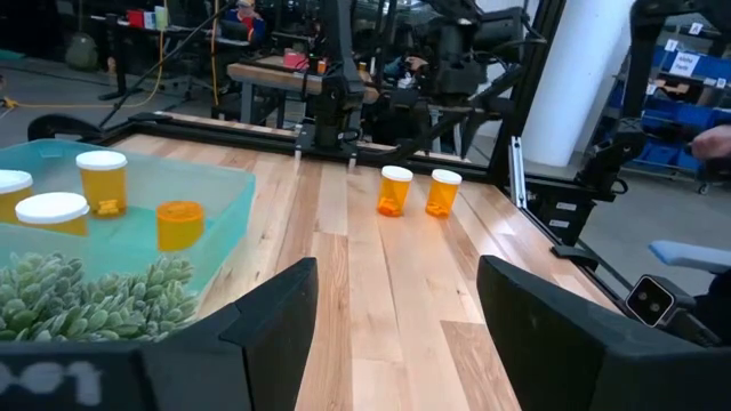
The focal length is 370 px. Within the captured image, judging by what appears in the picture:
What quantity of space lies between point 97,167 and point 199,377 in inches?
16.93

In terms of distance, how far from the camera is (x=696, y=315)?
374 millimetres

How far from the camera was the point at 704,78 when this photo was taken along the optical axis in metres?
3.85

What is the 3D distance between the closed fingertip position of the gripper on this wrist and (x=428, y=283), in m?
0.31

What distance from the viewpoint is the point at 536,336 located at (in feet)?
0.24

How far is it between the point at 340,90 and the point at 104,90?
13.521 ft

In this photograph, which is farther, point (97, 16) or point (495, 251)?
point (97, 16)

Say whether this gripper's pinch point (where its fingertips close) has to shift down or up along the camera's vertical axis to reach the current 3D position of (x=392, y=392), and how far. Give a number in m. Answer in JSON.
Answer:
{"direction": "down", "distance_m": 0.117}

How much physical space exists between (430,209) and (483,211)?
11.5 cm

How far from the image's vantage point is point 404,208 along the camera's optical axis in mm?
593

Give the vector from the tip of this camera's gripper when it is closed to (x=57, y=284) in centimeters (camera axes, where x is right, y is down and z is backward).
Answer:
(-14.4, 1.3, -4.8)

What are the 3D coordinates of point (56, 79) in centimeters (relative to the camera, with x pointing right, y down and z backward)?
(-317.1, -132.0, -371.8)

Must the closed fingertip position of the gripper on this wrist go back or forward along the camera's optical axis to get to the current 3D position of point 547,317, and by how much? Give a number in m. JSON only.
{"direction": "back", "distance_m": 0.039}

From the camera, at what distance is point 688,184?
4.94 metres

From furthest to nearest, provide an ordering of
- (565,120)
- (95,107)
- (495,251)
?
(565,120)
(95,107)
(495,251)

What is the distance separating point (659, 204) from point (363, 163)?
14.709 feet

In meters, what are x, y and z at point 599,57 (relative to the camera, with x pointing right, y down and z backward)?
(2.144, -1.410, -3.406)

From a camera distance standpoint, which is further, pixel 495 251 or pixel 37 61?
pixel 37 61

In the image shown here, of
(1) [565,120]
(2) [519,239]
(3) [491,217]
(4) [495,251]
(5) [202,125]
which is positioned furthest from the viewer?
(1) [565,120]

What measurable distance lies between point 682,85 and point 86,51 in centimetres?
665.4

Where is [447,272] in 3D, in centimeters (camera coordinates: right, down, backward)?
(9.4, 7.5, -44.1)

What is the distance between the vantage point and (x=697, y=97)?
4.21 metres

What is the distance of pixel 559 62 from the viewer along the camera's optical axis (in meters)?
3.46

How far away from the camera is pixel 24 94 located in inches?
123.72

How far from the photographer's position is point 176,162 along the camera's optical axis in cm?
42.6

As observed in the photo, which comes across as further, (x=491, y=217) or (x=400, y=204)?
(x=491, y=217)

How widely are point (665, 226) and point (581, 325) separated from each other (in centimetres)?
425.0
